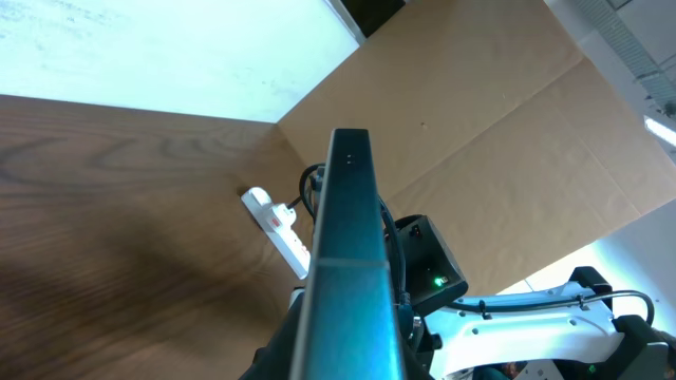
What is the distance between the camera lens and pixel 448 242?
1.00 m

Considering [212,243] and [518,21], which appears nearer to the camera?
[212,243]

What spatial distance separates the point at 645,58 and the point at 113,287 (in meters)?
3.66

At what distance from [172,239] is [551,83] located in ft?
3.02

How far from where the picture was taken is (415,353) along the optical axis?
11.28 inches

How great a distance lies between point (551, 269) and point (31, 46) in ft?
3.87

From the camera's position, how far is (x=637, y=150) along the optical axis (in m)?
0.83

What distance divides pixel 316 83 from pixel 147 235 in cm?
72.0

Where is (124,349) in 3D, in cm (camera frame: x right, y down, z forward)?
(-21.8, 16.1, 34.1)

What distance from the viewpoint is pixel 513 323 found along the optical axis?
30.6 centimetres

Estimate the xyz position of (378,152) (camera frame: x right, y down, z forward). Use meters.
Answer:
(0.111, -0.112, 1.018)

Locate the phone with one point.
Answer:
[349,243]

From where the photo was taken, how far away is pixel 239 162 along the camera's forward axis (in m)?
0.77

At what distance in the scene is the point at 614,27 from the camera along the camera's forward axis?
2737 mm

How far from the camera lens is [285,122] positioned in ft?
3.58

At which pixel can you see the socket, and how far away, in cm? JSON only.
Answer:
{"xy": [276, 226], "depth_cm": 66.6}

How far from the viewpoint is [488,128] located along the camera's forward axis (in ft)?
3.02

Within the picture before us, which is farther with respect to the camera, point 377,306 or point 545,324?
point 545,324

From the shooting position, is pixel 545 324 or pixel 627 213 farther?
pixel 627 213
